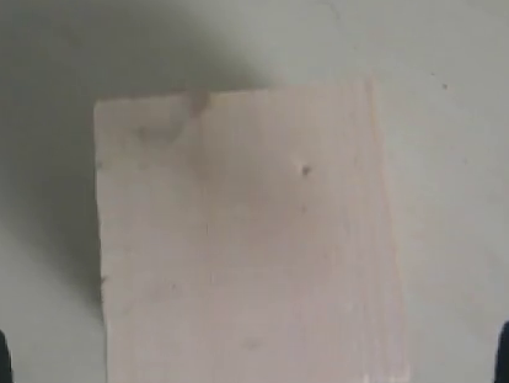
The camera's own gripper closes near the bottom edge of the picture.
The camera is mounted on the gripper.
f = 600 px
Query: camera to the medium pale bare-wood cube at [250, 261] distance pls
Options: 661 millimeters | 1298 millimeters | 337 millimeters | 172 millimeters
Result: 172 millimeters
